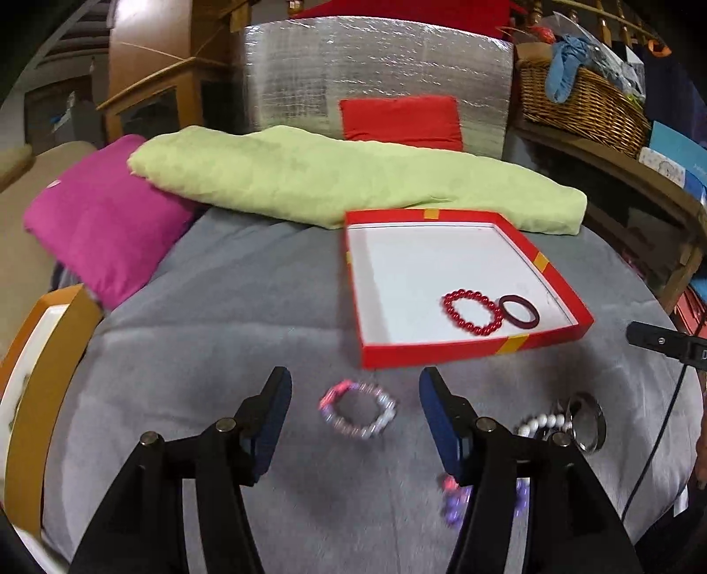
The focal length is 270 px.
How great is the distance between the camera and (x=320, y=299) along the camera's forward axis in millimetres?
291

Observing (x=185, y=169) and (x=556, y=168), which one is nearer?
(x=185, y=169)

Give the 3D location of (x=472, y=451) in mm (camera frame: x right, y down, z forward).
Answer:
(36, 45, 68)

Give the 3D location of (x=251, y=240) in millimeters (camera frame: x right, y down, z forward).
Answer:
(-152, -94, 380)

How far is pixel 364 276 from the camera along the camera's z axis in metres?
0.311

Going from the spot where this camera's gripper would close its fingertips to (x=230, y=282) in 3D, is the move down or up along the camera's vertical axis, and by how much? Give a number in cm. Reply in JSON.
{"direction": "up", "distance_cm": 6.0}

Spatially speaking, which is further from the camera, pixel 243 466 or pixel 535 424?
pixel 535 424

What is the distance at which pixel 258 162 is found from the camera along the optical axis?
35.4cm

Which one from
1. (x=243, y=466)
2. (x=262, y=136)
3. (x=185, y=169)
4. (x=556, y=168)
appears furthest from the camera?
(x=556, y=168)

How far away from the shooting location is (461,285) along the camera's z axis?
29.6cm

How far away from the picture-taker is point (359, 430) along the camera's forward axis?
0.181 metres

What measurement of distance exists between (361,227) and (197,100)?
72.0 cm

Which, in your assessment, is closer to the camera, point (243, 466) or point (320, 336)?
point (243, 466)

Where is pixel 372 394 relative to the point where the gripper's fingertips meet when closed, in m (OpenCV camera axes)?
(0.015, 0.037, 0.074)

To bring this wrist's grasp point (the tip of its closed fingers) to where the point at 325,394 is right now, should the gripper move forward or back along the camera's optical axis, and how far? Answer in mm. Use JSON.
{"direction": "forward", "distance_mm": 74}

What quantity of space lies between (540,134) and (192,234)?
1.042 meters

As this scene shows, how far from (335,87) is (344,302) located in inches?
33.96

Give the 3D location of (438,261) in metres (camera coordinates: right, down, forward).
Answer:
(0.109, -0.053, 0.333)

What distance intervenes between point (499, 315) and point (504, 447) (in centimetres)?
21.6

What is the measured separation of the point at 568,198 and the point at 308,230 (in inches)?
20.61

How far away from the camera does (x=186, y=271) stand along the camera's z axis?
1.074 ft

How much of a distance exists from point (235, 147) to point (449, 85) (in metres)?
0.813

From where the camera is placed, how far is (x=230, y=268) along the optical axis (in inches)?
13.12

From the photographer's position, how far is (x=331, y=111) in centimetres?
78.1

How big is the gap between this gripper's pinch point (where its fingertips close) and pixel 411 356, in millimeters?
93

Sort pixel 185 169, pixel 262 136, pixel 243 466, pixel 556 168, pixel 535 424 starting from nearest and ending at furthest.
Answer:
pixel 243 466, pixel 535 424, pixel 185 169, pixel 262 136, pixel 556 168

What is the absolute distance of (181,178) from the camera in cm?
32.7
